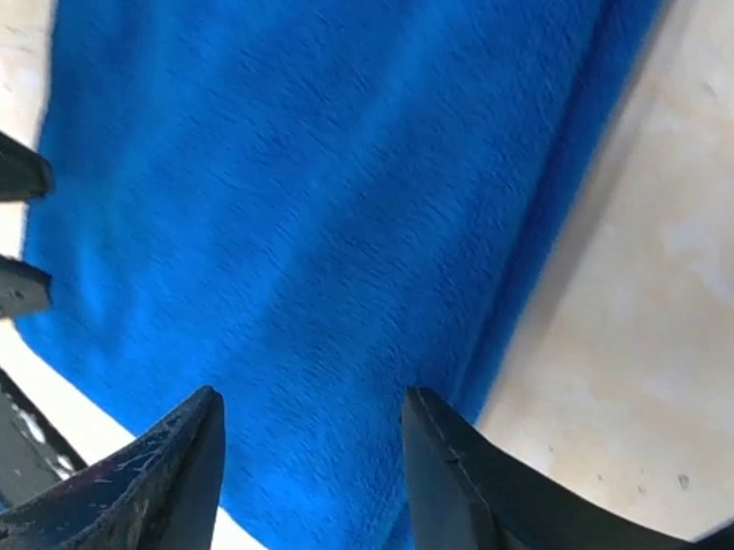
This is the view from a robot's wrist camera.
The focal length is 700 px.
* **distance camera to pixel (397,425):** 16.4 centimeters.
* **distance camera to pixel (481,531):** 7.8 centimeters.
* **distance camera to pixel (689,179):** 12.9 centimeters.
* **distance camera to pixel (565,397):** 15.3 centimeters.
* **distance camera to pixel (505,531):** 7.3 centimeters.
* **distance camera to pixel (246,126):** 17.2 centimeters.
